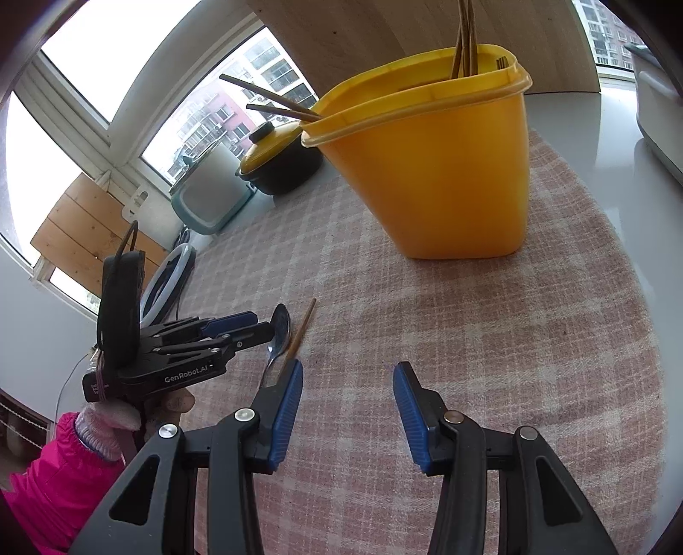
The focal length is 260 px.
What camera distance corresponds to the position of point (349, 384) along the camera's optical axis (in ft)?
0.644

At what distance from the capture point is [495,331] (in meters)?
0.158

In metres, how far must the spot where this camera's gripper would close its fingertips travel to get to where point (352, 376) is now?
0.074

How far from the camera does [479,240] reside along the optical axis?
0.555 feet

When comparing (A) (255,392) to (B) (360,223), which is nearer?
(A) (255,392)

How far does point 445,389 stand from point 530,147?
285mm

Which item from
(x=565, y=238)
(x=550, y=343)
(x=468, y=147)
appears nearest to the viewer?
(x=468, y=147)

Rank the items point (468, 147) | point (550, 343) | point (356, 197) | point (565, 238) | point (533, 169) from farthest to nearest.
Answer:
point (356, 197) > point (533, 169) > point (565, 238) > point (550, 343) > point (468, 147)

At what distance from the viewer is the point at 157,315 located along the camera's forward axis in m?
0.457

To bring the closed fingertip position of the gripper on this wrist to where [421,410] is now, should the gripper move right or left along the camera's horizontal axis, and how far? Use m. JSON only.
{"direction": "right", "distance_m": 0.027}

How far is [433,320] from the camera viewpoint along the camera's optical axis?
0.188m

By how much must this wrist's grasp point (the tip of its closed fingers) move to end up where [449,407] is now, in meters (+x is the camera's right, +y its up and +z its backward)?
(0.067, -0.035, -0.021)

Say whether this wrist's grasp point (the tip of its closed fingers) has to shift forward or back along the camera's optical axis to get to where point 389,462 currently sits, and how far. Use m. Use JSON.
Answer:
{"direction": "forward", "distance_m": 0.020}

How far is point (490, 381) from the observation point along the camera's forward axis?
144 mm

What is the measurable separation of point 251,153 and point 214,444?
1.537 feet

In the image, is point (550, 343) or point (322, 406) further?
point (322, 406)

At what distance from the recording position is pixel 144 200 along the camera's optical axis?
60.7cm

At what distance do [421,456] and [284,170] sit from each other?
43.4cm

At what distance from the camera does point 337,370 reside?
20.9cm

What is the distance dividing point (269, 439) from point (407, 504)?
0.411 feet

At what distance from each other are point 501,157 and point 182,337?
11.14 inches

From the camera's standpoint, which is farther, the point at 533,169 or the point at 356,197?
the point at 356,197

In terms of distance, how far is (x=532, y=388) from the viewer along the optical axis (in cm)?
12.5

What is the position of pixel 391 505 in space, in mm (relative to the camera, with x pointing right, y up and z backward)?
(31, -137, -131)

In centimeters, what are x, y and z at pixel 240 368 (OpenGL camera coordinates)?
(-11.6, -8.0, -27.2)

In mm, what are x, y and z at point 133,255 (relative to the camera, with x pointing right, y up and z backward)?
(-144, 28, -136)

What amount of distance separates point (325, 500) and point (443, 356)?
13.9cm
